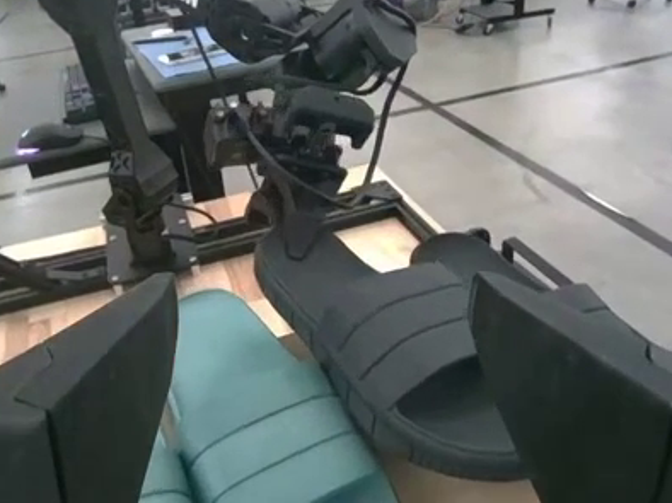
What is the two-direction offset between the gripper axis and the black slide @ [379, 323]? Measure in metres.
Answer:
To line the gripper up with the black slide @ [379, 323] in its own frame, it should move 0.049 m right and 0.118 m down.
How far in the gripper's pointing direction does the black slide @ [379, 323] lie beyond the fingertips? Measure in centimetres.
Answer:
Along where the gripper points, the separation between its tips and the black slide @ [379, 323] is 16.9 cm.
